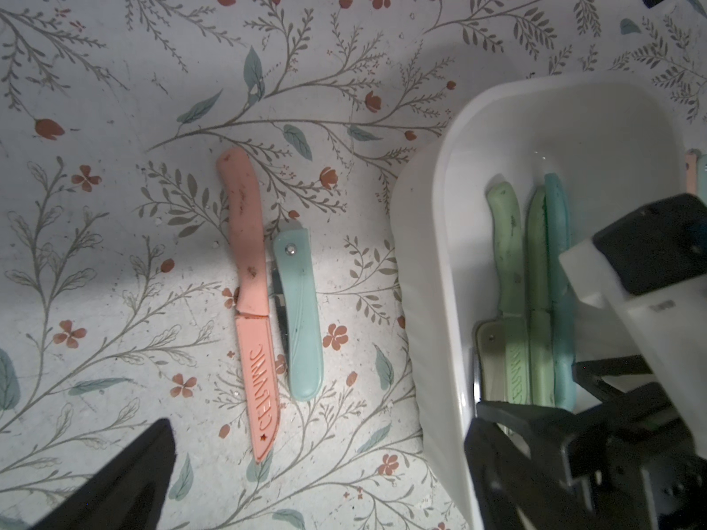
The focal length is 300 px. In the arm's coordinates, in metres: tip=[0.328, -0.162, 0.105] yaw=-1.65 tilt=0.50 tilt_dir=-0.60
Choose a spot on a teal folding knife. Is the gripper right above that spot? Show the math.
Teal folding knife: at (300, 321)
Where the gripper would land: (281, 349)
Error right in the picture ≈ 0.011 m
Error up in the picture ≈ 0.016 m
Picture right, in the arm's axes = (cos(yaw), sin(yaw)) = (cos(-1.65), sin(-1.65)) = (-0.079, -0.997)
Picture up, in the arm's axes = (-sin(yaw), cos(yaw)) = (0.997, -0.079)
Move = error right × picture right + error up × picture up = 0.011 × (-0.079, -0.997) + 0.016 × (0.997, -0.079) = (0.015, -0.012) m
Goal = tip + move = (0.328, -0.162) + (0.015, -0.012) = (0.343, -0.174) m
Distance to move = √(0.015² + (-0.012)²) = 0.019 m
Lined up (within 0.02 m)? 0.019 < 0.02, so yes
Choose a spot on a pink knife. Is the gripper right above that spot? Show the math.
Pink knife: at (248, 285)
Where the gripper would land: (281, 349)
Error right in the picture ≈ -0.019 m
Error up in the picture ≈ 0.037 m
Picture right, in the arm's axes = (cos(yaw), sin(yaw)) = (cos(-1.65), sin(-1.65)) = (-0.079, -0.997)
Picture up, in the arm's axes = (-sin(yaw), cos(yaw)) = (0.997, -0.079)
Move = error right × picture right + error up × picture up = -0.019 × (-0.079, -0.997) + 0.037 × (0.997, -0.079) = (0.038, 0.016) m
Goal = tip + move = (0.328, -0.162) + (0.038, 0.016) = (0.366, -0.146) m
Distance to move = √(0.038² + 0.016²) = 0.041 m
Lined up (within 0.02 m)? 0.041 ≥ 0.02, so no
